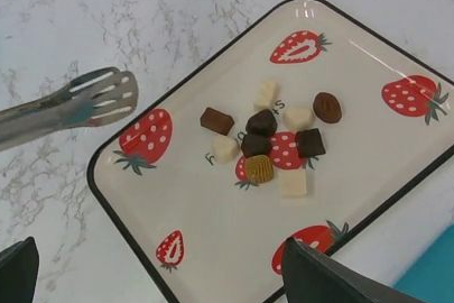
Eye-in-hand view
Measured from the fingertips, the strawberry-printed tray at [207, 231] is 31.5 centimetres away.
The left-right offset of the chocolate at [213, 119] with respect to the end effector is 6.1 centimetres to the right.
